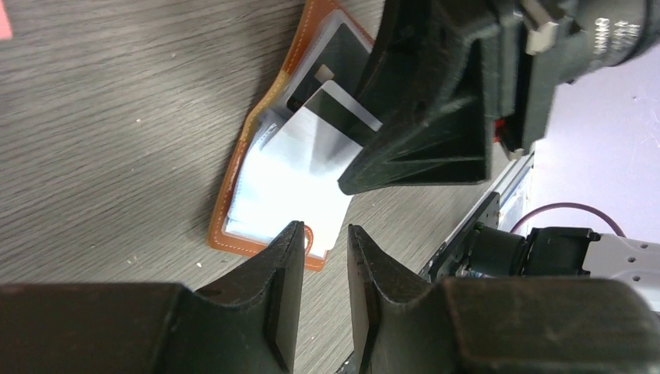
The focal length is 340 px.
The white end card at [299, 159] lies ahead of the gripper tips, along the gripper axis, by 5.3 cm.
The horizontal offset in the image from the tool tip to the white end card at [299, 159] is 1.5 cm to the left.
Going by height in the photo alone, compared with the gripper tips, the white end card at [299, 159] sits higher.
